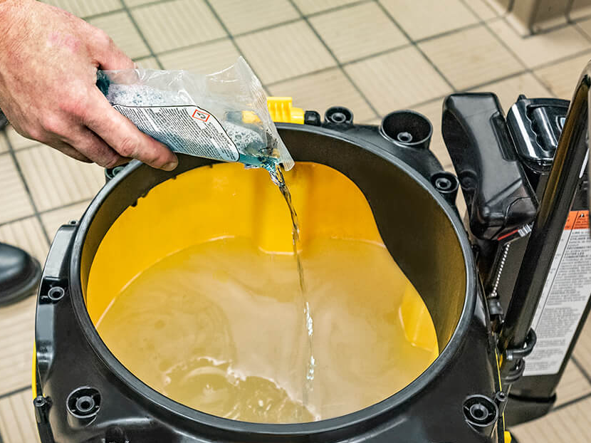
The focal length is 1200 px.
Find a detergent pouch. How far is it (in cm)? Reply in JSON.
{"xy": [201, 112], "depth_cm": 101.9}
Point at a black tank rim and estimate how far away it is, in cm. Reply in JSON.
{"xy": [268, 429], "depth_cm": 93.8}
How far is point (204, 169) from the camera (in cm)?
122.7
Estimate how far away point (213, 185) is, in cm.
125.0
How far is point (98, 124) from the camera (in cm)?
104.8
